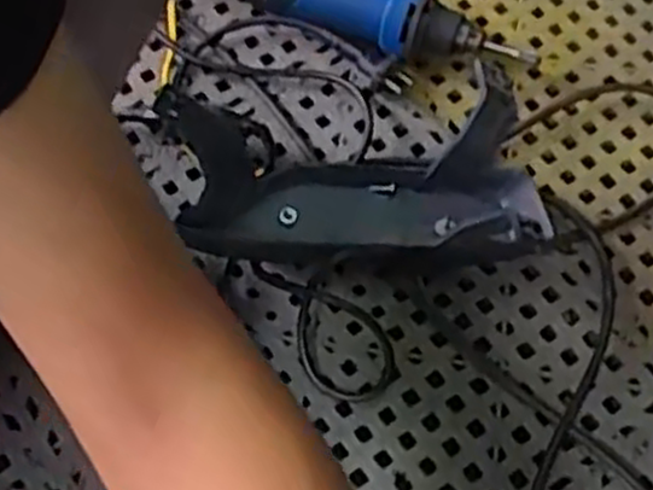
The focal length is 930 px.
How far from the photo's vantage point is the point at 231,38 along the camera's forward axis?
30.96 inches

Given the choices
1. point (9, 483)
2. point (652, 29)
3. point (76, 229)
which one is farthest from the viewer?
point (652, 29)

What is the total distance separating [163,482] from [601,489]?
393mm

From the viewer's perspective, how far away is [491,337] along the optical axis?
0.678 m

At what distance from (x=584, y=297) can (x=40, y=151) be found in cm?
51.4

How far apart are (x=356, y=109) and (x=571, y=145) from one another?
0.575ft

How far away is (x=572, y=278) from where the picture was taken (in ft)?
2.294

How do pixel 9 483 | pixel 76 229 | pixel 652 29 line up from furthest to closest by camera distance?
pixel 652 29 > pixel 9 483 > pixel 76 229

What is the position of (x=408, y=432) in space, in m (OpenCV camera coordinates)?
(0.058, 0.133, 0.649)

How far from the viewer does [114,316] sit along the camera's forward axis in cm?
29.9

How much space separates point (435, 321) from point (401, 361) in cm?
4.0

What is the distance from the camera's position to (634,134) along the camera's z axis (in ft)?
2.449

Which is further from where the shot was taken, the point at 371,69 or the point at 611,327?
the point at 371,69

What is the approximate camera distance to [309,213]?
2.290 feet

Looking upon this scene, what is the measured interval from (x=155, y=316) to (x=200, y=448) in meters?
0.058

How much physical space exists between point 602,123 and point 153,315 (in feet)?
1.774

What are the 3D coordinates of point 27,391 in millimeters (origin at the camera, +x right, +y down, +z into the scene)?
(-212, 104, 653)

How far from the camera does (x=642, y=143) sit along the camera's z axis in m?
0.744

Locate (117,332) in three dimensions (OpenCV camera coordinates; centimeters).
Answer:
(-6.9, 2.9, 30.4)

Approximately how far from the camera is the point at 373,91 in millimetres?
754

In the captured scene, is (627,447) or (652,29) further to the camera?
(652,29)

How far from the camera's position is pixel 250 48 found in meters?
0.786
